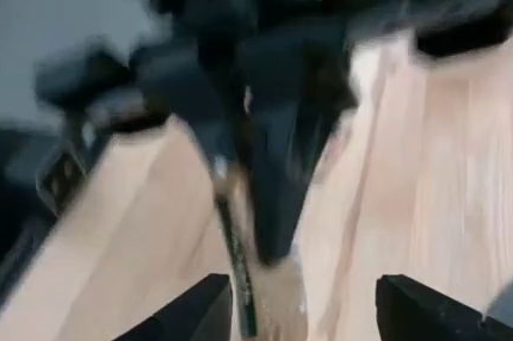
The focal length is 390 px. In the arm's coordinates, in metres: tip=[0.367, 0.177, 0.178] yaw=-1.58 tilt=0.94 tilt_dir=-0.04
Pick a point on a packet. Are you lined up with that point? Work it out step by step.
Packet: at (259, 303)
Where the gripper would land, going straight down: (294, 319)
Error right in the picture ≈ -0.012 m
Error up in the picture ≈ 0.002 m
Picture right, in the arm's axes = (cos(yaw), sin(yaw)) = (cos(-1.58), sin(-1.58)) = (-0.009, -1.000)
Picture up, in the arm's axes = (-sin(yaw), cos(yaw)) = (1.000, -0.009)
Move = error right × picture right + error up × picture up = -0.012 × (-0.009, -1.000) + 0.002 × (1.000, -0.009) = (0.002, 0.012) m
Target = tip + move = (0.367, 0.177) + (0.002, 0.012) = (0.369, 0.189) m
Distance to move = √(0.002² + 0.012²) = 0.012 m
Lined up (within 0.02 m)? 0.012 < 0.02, so yes
